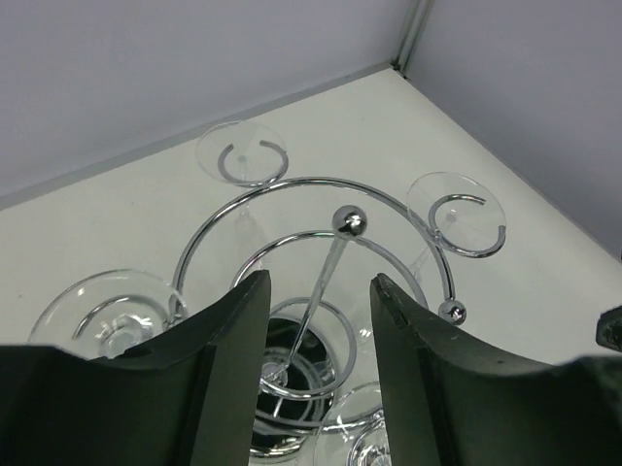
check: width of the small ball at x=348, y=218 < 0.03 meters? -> Yes.
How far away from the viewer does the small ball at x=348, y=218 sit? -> 0.143 meters.
